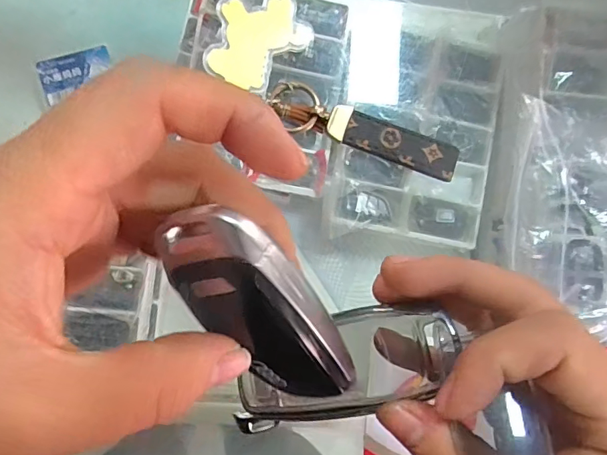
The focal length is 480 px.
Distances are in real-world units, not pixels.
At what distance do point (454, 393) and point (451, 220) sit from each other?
0.427m

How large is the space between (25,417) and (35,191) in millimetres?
42

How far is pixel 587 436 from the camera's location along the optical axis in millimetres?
133

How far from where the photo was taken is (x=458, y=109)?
1.821 ft

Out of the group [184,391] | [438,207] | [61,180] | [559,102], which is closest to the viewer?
[61,180]

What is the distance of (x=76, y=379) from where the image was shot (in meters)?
0.095

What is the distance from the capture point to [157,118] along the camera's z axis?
95mm

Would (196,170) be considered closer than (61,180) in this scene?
No

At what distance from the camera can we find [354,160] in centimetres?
53.6

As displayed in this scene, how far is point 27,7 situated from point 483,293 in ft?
2.033

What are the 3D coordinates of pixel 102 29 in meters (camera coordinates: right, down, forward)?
(-0.253, -0.249, 0.603)

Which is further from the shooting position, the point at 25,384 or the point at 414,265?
the point at 414,265

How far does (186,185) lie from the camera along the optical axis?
0.389 ft

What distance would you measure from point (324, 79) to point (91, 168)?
507mm

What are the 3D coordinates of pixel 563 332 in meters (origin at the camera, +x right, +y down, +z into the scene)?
(0.071, 0.029, 0.130)

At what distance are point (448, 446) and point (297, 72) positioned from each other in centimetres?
48.6

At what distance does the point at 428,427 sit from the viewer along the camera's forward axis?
145mm

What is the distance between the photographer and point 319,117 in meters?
0.284

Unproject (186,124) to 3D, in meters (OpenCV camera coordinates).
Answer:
(-0.024, -0.021, 0.099)

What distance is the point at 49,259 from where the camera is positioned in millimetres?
91

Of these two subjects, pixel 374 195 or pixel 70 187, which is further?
pixel 374 195

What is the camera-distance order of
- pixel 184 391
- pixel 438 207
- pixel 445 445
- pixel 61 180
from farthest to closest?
pixel 438 207, pixel 445 445, pixel 184 391, pixel 61 180
